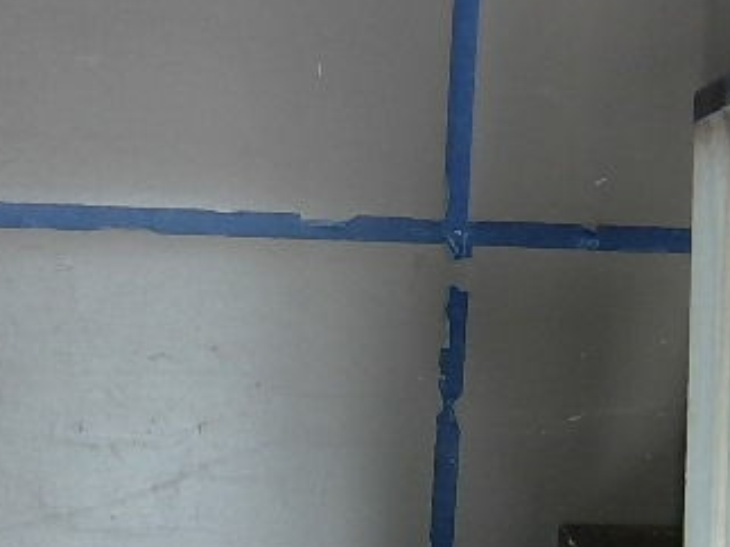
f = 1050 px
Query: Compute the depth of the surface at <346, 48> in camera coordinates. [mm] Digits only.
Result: 420
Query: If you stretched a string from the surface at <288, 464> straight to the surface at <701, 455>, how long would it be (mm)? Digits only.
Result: 179
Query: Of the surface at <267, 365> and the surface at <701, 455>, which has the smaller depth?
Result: surface at <701, 455>
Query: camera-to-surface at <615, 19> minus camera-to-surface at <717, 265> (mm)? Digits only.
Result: 122
